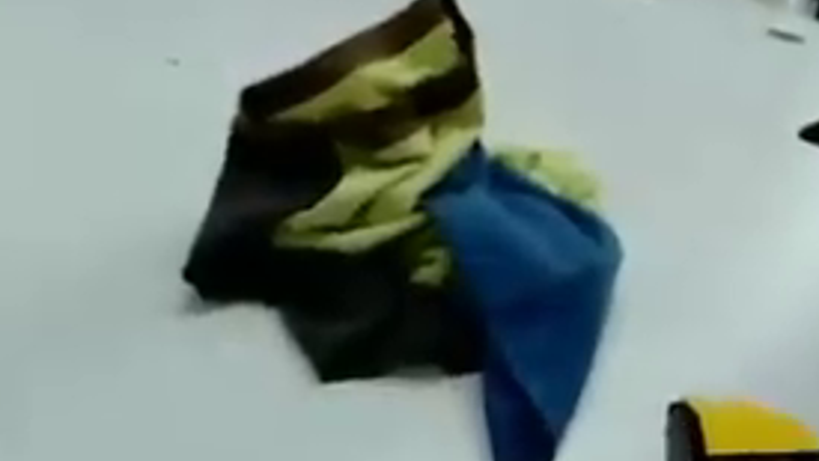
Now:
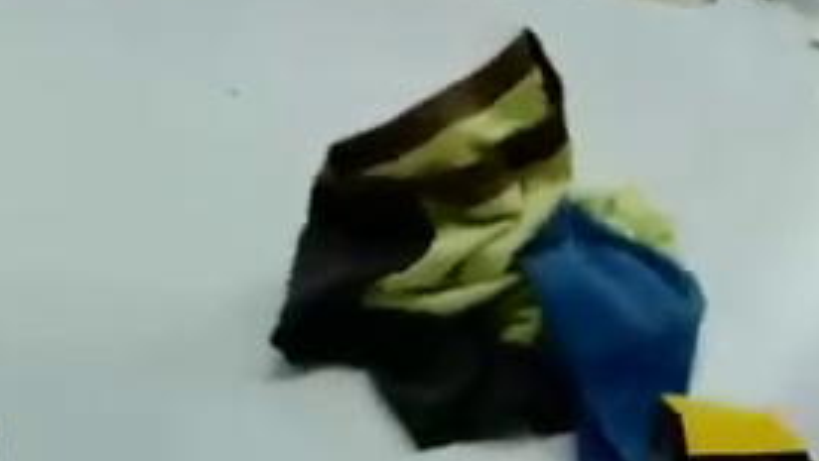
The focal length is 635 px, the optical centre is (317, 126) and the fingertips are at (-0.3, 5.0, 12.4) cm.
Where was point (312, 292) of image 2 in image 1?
[223, 228]
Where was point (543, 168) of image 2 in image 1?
[454, 115]
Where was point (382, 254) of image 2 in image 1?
[291, 192]
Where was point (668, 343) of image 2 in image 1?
[580, 290]
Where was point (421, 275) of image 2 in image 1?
[328, 213]
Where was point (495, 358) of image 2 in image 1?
[406, 299]
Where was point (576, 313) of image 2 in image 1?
[485, 256]
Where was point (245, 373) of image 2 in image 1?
[159, 307]
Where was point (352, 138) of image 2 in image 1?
[263, 82]
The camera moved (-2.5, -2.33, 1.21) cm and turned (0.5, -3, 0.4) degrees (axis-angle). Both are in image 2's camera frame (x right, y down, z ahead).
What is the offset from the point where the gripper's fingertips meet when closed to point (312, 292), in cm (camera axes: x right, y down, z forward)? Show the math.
Same point in image 1: (223, 228)
Lens distortion: small
With the camera's turn undone = (223, 228) rotated by (-0.5, 3, -0.4) degrees = (257, 234)
Shift in y = 234 − 292 = -58 px
Pixels from centre = 234 − 126 = 108 px
Depth = (focal length × move down − pixels from centre × move ahead) / shift = (635 × (-2.33) − 108 × 1.21) / (-58) = (-1479.55 − 130.68) / (-58) = -1610.23 / (-58) = 27.8 cm
Right of the camera ≈ -0.2 cm
Down from the camera ≈ 7.5 cm
Offset = (right, down, depth) − fingertips = (-0.2, 7.5, 27.8) − (-0.3, 5.0, 12.4) = (0.1, 2.5, 15.4) cm
Is that point where the fingertips would close? no
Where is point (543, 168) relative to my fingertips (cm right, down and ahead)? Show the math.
Same point in image 1: (454, 115)
Lens distortion: too large to triangulate
Estimated depth ≈ 29.5 cm
Right of the camera ≈ 11.0 cm
Down from the camera ≈ 2.0 cm
Offset = (right, down, depth) − fingertips = (11.0, 2.0, 29.5) − (-0.3, 5.0, 12.4) = (11.3, -3.0, 17.1) cm
Is that point where the fingertips would close? no
